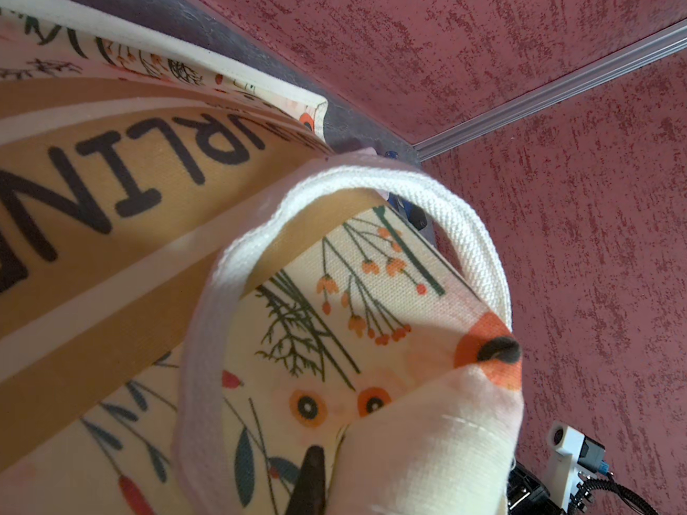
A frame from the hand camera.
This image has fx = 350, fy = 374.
### Find the depth of pixel 582,380. [cm]
72.9 cm

### Need depth of the white handle seen at 477,233 from the camera. [cm]
16.0 cm

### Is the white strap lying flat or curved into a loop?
Curved into a loop

### Please tell me the depth of pixel 394,129 as seen from the camera. [cm]
80.6 cm

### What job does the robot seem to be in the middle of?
It seems to be handling a patterned fabric bag or basket.

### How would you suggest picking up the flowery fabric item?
Hook or grip it by the white strap and lift gently so the soft fabric doesn't bunch up.

